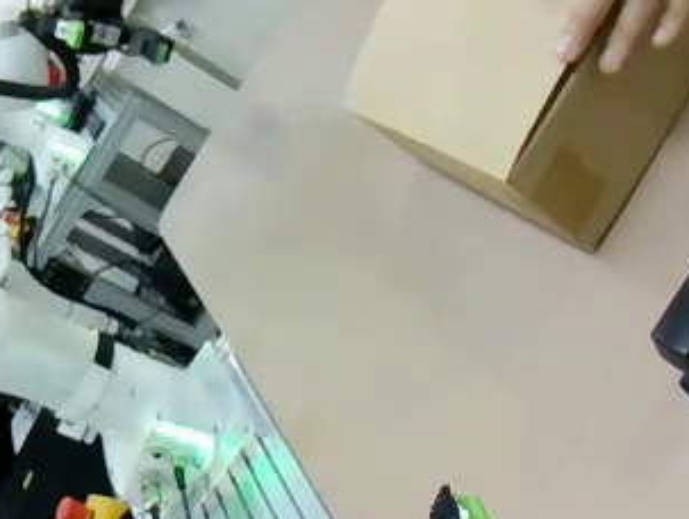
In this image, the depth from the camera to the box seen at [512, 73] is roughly 49.3 centimeters.
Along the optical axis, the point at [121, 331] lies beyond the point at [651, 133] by 215.1 centimeters.
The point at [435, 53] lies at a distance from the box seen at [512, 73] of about 9.5 centimeters.
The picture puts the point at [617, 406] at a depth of 43.9 centimeters.
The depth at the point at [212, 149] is 111.4 centimeters.
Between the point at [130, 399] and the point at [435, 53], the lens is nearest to the point at [435, 53].
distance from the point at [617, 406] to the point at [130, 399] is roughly 66.1 centimeters
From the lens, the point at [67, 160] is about 234.3 centimeters away.
